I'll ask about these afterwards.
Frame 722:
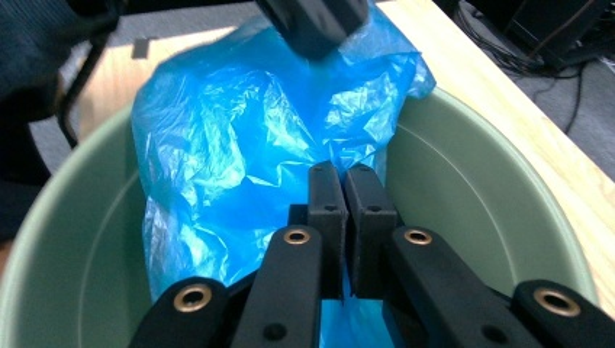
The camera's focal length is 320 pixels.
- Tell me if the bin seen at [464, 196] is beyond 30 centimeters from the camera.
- no
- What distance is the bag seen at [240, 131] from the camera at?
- 11.9 centimeters
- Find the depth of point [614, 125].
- 129.2 centimeters
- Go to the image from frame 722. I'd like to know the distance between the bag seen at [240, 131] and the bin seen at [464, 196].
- 13.1 centimeters
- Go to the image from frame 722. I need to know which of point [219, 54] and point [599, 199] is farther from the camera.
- point [599, 199]
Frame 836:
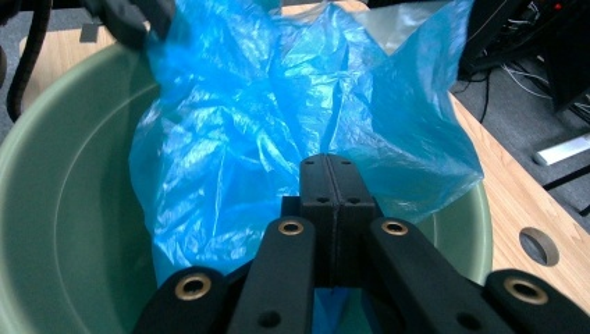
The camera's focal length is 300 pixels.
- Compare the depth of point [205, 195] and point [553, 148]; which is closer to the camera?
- point [205, 195]
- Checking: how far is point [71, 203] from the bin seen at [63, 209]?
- 0.6 centimeters
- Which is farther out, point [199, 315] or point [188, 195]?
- point [188, 195]
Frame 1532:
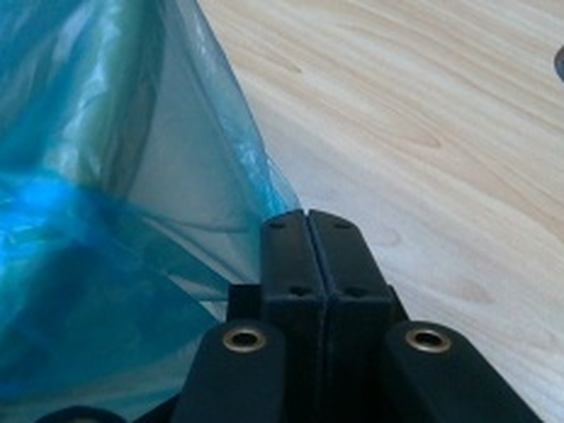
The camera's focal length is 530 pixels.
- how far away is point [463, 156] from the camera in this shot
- 29.6 centimeters
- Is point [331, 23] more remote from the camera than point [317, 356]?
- yes
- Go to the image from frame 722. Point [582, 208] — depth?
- 36.7 centimeters
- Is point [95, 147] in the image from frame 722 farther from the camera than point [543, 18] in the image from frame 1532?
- no
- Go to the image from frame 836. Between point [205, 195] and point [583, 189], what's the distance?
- 173.0 centimeters
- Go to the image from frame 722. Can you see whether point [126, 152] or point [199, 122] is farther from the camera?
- point [126, 152]
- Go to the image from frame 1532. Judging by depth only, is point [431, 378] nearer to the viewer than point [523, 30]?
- yes
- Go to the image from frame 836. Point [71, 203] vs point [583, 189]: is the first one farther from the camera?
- no
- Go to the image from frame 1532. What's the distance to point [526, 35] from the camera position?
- 33.8 centimeters
